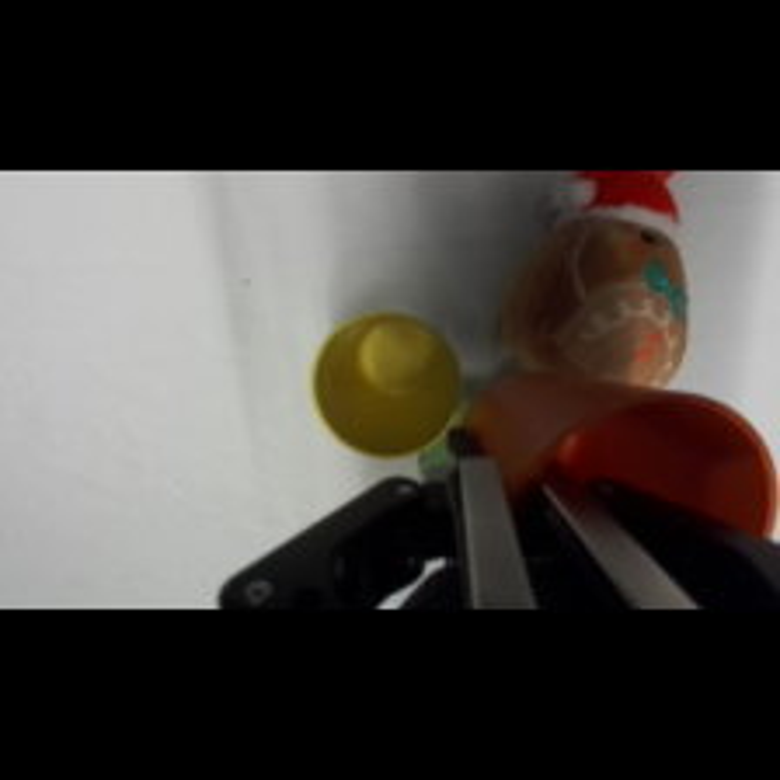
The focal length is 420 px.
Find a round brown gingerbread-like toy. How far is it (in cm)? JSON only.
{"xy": [604, 297], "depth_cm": 19.2}
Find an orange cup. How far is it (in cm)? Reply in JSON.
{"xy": [698, 454], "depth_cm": 13.7}
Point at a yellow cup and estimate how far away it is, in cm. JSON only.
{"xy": [384, 384], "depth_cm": 29.1}
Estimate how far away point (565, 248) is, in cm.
20.4
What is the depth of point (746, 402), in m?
0.272
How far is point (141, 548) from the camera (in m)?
0.351
